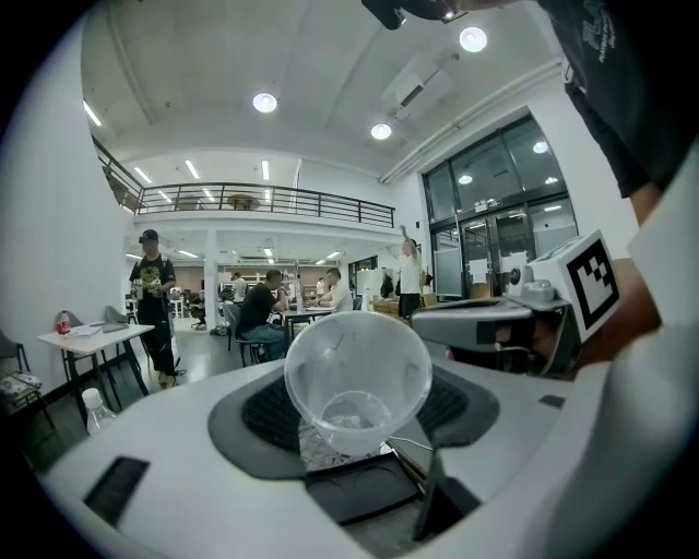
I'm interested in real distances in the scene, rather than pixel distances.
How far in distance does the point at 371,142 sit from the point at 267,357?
627.2 centimetres

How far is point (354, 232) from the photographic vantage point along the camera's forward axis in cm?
451.1

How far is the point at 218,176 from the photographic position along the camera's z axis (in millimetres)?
4703

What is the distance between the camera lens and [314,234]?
4.058 metres

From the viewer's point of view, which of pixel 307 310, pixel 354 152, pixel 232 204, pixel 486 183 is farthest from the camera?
pixel 354 152

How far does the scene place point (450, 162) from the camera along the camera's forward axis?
361.8 centimetres

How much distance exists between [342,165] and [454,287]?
4.832 m

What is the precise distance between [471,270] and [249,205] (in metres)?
5.911

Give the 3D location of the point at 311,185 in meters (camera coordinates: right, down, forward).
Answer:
(-1.178, -2.762, 4.384)

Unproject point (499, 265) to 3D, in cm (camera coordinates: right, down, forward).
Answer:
(307.7, -27.7, 276.5)

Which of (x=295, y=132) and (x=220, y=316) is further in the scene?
(x=295, y=132)

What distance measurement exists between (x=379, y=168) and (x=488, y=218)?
12.829ft

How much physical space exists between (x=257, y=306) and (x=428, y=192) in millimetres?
5270

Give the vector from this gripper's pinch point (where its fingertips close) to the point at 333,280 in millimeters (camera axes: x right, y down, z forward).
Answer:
(-267, -40, 2202)

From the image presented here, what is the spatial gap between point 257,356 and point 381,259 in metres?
5.227

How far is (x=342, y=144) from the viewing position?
4361mm

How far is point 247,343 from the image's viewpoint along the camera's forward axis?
158.3cm

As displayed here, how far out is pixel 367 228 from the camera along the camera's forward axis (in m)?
4.572

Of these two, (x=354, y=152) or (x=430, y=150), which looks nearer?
(x=430, y=150)

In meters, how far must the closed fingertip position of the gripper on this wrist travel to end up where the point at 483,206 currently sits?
4.387

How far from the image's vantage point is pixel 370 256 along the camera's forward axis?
6668 millimetres

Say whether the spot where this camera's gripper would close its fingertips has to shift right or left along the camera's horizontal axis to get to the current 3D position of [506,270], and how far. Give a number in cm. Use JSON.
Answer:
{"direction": "right", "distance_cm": 312.9}

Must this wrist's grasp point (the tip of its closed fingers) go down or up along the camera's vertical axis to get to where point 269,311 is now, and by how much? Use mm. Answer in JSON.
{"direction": "down", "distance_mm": 341}

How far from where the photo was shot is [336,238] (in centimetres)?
451.0

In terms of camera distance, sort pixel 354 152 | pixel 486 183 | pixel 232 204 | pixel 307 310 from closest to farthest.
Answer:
pixel 307 310 → pixel 486 183 → pixel 232 204 → pixel 354 152

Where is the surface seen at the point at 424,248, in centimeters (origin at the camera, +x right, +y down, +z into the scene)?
(200.7, -85.6, 433.4)
